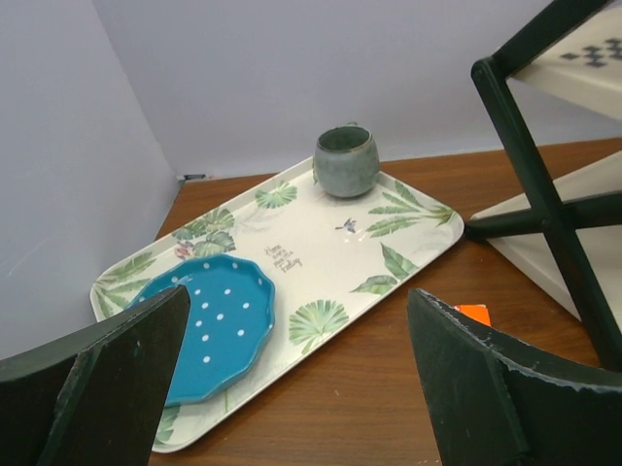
### Looking at this image, which object is farther from the gripper's fingertips: the blue dotted plate seen at column 231, row 293 or the round grey-green glazed mug seen at column 346, row 162?
The round grey-green glazed mug

### in this photo, which way does the leaf-printed white tray seen at column 333, row 254 have to slide to end up at the blue dotted plate seen at column 231, row 293: right or left?
Left

### To get the round grey-green glazed mug seen at column 346, row 162 onto the leaf-printed white tray seen at column 333, row 254, is the required image direction down or up?
Down

